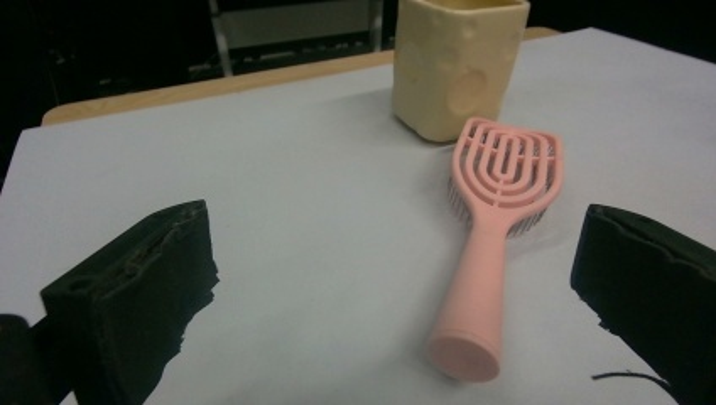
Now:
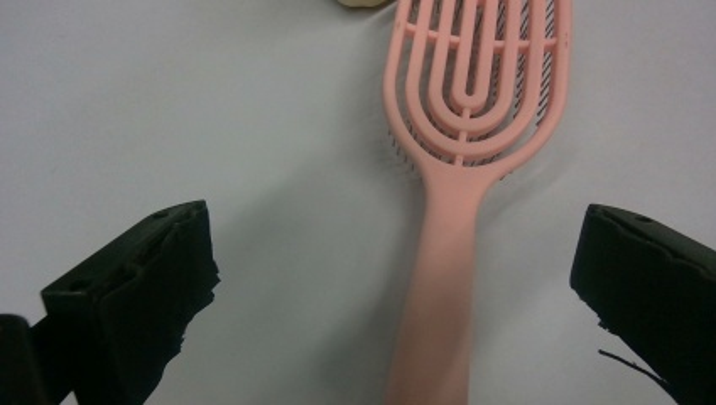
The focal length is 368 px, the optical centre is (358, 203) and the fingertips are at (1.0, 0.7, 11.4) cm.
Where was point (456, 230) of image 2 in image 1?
[493, 234]
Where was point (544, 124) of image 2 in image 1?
[550, 190]
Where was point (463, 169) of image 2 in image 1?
[498, 209]
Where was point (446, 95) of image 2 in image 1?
[489, 172]
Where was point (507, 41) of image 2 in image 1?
[525, 156]
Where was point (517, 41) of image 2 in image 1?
[531, 156]
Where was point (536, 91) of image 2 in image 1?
[543, 178]
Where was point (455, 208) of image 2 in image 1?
[492, 225]
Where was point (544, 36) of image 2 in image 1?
[547, 155]
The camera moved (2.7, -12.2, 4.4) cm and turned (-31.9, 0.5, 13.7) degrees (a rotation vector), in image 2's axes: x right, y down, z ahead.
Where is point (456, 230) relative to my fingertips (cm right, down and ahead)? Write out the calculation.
Same point in image 1: (493, 234)
Lens distortion: small
With the camera's turn undone = (493, 234) rotated by (31.9, -0.5, -13.7) degrees = (486, -23)
Shift in y = -23 - 230 = -253 px
Pixels from centre = -23 - 203 = -226 px
Depth = (focal length × move down - pixels from centre × move ahead) / shift = (368 × (-12.2) - (-226) × 4.4) / (-253) = (-4489.6 - (-994.4)) / (-253) = -3495.2 / (-253) = 13.8 cm
Right of the camera = (x - centre x) × depth / focal length = (456 - 358) × 13.8 / 368 = 3.7 cm
Down from the camera = (y - centre y) × depth / focal length = (230 - 203) × 13.8 / 368 = 1.0 cm
From the fingertips = (right, down, depth) - fingertips = (3.7, 1.0, 13.8) - (1.0, 0.7, 11.4) = (2.7, 0.3, 2.4) cm
Between the fingers? no
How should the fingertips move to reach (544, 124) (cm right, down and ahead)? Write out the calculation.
Same point in image 1: (550, 190)
Lens distortion: small
With the camera's turn undone = (550, 190) rotated by (31.9, -0.5, -13.7) degrees = (554, -104)
Shift in y = -104 - 124 = -228 px
Pixels from centre = -104 - 203 = -307 px
Depth = (focal length × move down - pixels from centre × move ahead) / shift = (368 × (-12.2) - (-307) × 4.4) / (-228) = (-4489.6 - (-1350.8)) / (-228) = -3138.8 / (-228) = 13.8 cm
Right of the camera = (x - centre x) × depth / focal length = (544 - 358) × 13.8 / 368 = 7.0 cm
Down from the camera = (y - centre y) × depth / focal length = (124 - 203) × 13.8 / 368 = -3.0 cm
From the fingertips = (right, down, depth) - fingertips = (7.0, -3.0, 13.8) - (1.0, 0.7, 11.4) = (6.0, -3.7, 2.4) cm
Between the fingers? no
